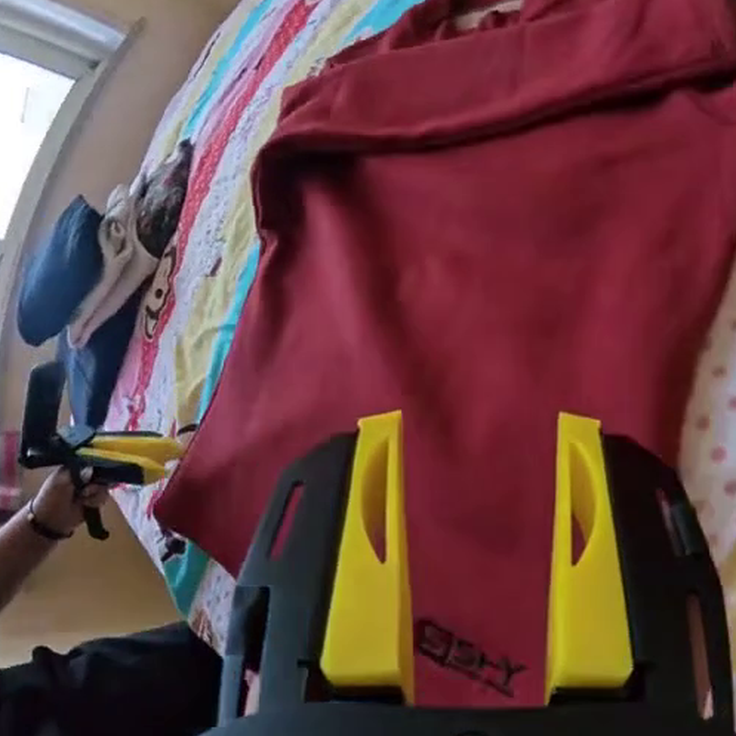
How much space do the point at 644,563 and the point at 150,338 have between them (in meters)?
0.76

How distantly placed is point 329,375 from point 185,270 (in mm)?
408

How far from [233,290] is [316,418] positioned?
23.8 centimetres

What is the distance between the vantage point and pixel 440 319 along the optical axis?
28.0 centimetres

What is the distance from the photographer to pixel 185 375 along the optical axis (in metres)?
0.54

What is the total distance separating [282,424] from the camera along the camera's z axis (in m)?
0.36

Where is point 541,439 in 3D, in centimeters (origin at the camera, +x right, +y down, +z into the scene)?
(9.8, 3.9, 21.8)

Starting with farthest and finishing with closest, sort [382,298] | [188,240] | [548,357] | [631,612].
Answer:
1. [188,240]
2. [382,298]
3. [548,357]
4. [631,612]

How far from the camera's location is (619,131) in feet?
0.72

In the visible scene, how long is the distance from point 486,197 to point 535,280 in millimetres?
76

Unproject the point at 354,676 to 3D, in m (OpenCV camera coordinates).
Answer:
(-0.005, 0.048, 0.055)

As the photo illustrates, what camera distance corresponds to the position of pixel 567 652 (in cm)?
5.0

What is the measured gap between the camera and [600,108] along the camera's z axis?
0.23 m

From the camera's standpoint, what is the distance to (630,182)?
0.21 meters

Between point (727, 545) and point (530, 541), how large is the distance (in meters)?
0.11

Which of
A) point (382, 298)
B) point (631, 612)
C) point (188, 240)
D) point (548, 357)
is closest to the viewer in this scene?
point (631, 612)

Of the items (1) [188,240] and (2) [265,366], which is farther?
(1) [188,240]

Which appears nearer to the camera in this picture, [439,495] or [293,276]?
[439,495]

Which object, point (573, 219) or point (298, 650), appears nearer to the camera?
point (298, 650)

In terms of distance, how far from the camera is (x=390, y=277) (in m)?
0.32

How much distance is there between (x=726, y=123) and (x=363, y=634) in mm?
314

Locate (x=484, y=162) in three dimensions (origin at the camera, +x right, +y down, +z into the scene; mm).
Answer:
(78, -155, 283)

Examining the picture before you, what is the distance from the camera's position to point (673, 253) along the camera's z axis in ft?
0.61
